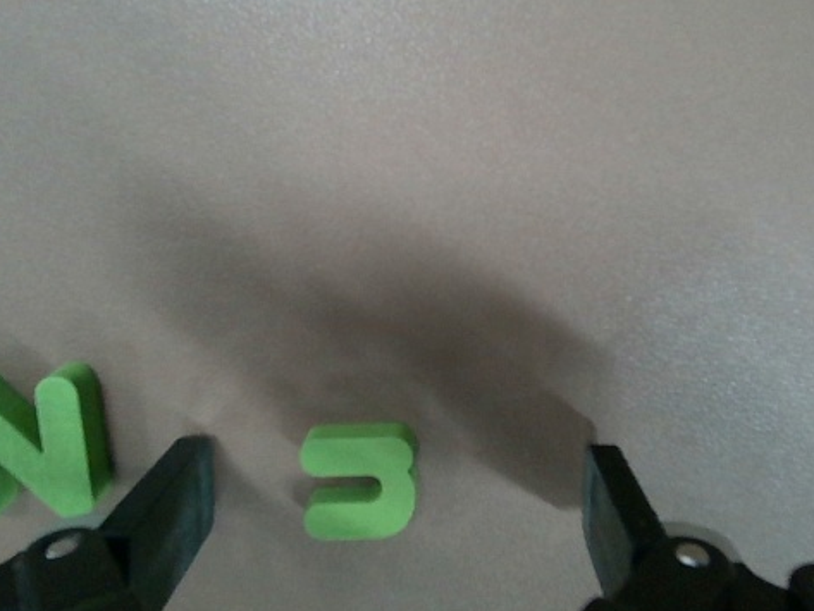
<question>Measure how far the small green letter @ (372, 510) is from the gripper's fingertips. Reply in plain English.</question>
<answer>Straight-line range from the fingertips to the small green letter @ (372, 510): 2.2 centimetres.</answer>
